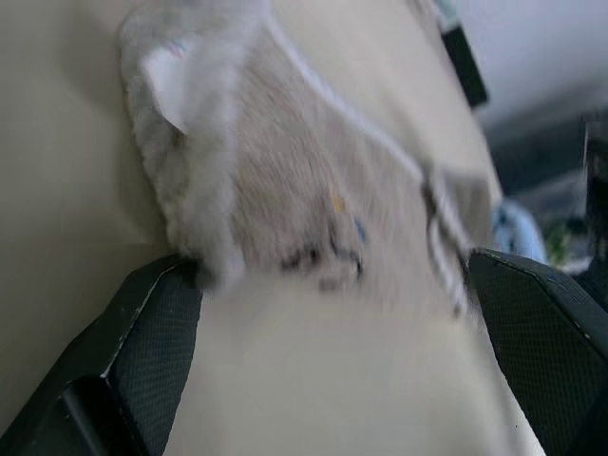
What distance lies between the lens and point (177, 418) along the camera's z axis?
3.20 inches

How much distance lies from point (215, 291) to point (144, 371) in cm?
3.1

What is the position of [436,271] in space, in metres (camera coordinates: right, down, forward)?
(0.086, 0.028, 0.245)

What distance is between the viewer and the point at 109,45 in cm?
9.7

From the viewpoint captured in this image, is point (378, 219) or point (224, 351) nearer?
point (224, 351)

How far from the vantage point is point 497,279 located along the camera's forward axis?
0.289ft

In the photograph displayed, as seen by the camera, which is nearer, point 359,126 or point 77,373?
point 77,373

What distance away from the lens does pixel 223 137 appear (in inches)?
3.70

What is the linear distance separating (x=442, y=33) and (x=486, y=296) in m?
0.863

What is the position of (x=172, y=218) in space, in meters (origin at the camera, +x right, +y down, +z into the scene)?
(-0.031, -0.003, 0.089)

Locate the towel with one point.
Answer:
[313, 189]

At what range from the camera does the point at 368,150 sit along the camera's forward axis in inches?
7.54

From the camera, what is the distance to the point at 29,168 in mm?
74

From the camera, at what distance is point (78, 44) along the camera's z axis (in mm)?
90

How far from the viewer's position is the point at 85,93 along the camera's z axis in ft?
0.288

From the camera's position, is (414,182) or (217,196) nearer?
(217,196)
